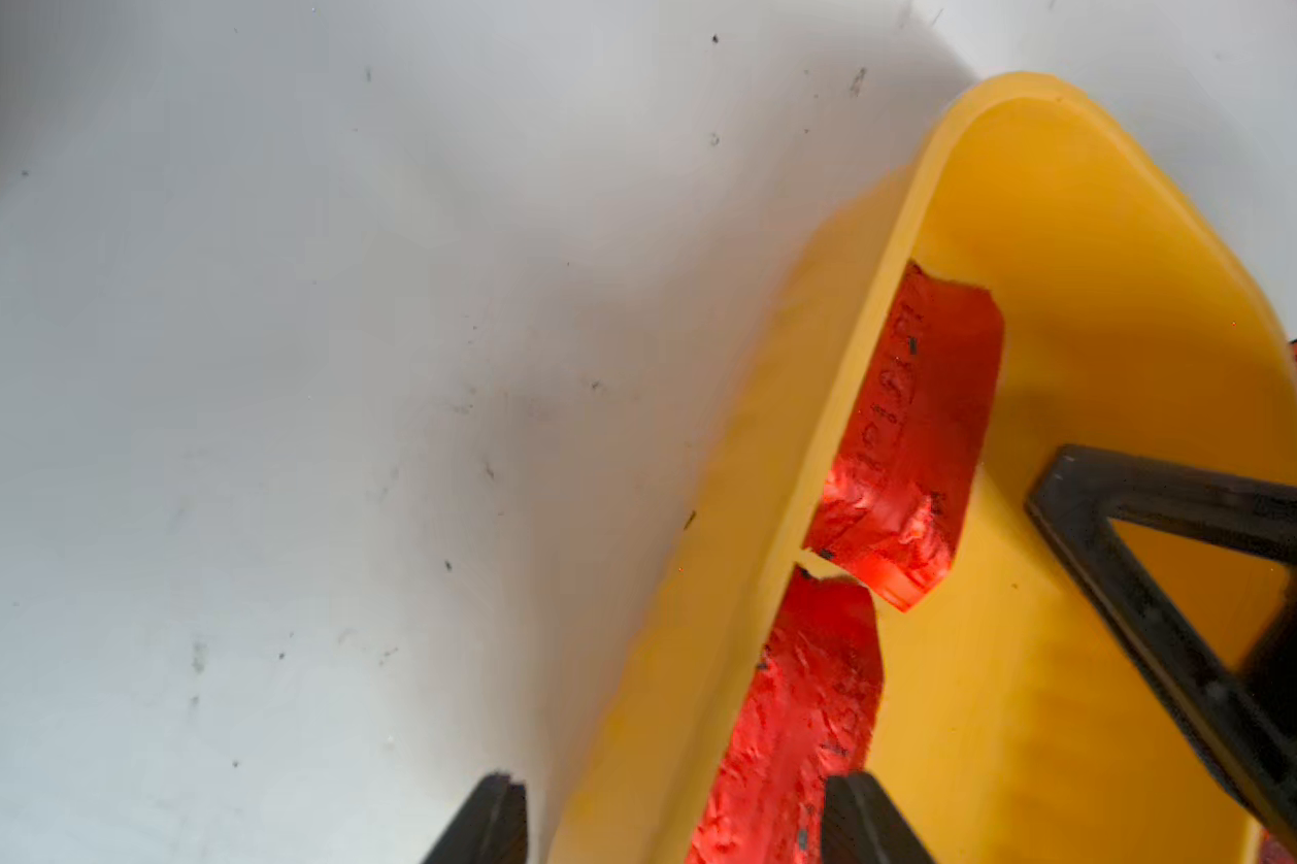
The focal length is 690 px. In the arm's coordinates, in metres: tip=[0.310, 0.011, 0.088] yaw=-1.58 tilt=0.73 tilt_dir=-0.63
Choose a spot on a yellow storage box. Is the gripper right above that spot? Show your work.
Yellow storage box: at (1038, 770)
Going straight down, the gripper lands at: (528, 667)
Offset right in the image ~ 0.157 m
Offset up in the image ~ -0.044 m
Image right, in the arm's axes = (cos(yaw), sin(yaw)) = (cos(-1.58), sin(-1.58)) = (-0.009, -1.000)
Image up, in the arm's axes = (-sin(yaw), cos(yaw)) = (1.000, -0.009)
Move = offset right * image right + offset up * image up = 0.157 * (-0.009, -1.000) + (-0.044) * (1.000, -0.009) = (-0.045, -0.157) m
New position = tip + move = (0.310, 0.011) + (-0.045, -0.157) = (0.265, -0.146) m
Length of the move = sqrt((-0.045)**2 + (-0.157)**2) = 0.163 m
Lined up (within 0.02 m)? 0.163 >= 0.02, so no
